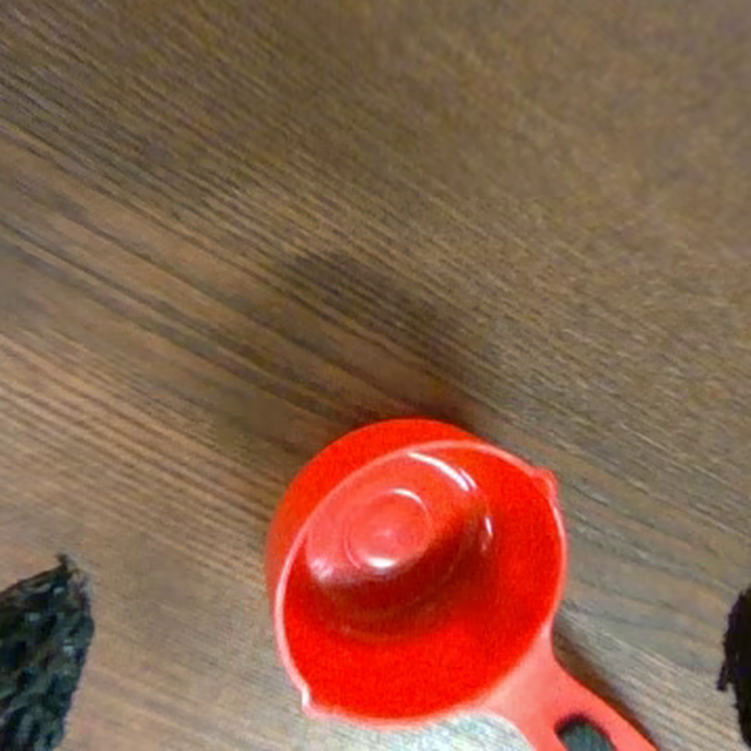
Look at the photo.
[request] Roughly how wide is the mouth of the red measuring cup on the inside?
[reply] 54 mm
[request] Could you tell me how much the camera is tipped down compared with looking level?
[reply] 78 degrees
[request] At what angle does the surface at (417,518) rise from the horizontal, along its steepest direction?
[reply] 13 degrees
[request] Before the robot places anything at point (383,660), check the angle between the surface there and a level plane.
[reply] 67 degrees
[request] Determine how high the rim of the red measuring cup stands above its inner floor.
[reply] 25 mm
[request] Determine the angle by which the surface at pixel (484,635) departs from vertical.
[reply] 31 degrees
